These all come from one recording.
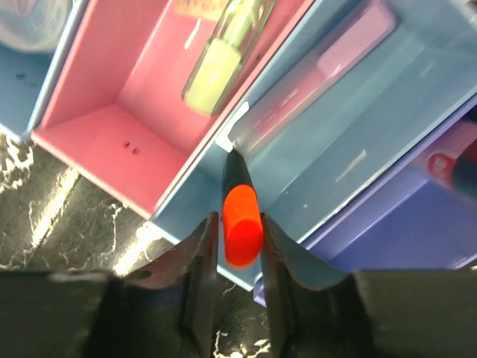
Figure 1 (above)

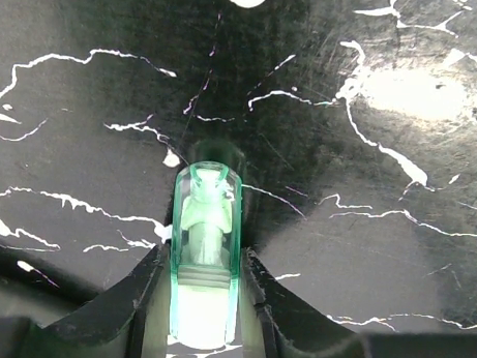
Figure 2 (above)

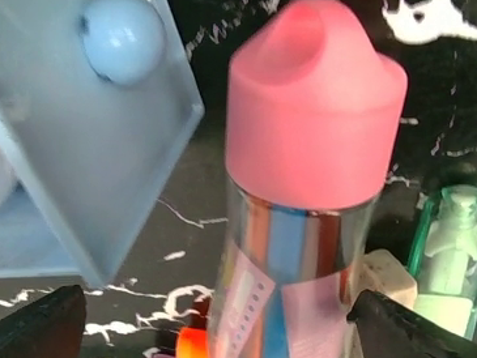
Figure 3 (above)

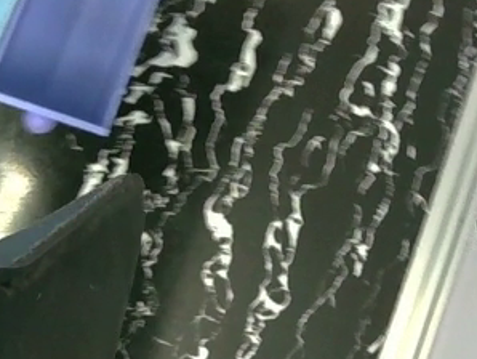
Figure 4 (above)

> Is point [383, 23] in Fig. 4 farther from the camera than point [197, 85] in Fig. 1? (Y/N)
Y
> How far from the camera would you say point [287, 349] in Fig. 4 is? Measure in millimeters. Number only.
524
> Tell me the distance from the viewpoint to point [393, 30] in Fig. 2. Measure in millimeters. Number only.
105
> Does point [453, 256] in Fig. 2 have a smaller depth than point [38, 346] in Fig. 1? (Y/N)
N
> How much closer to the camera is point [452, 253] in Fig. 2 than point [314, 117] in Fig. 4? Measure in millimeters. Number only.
373
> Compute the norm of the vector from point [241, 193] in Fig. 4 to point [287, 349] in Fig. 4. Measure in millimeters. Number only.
135
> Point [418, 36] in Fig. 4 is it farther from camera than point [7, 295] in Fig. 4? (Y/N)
Y
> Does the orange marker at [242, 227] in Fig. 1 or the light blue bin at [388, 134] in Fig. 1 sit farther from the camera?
light blue bin
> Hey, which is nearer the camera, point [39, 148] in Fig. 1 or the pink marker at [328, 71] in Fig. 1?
pink marker at [328, 71] in Fig. 1
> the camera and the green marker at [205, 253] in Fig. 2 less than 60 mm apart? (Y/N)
N
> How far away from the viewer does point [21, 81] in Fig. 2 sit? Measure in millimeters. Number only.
122
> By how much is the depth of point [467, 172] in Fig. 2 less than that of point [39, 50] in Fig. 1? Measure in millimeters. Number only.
28
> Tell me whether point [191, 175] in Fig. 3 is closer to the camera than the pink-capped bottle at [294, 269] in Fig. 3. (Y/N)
N
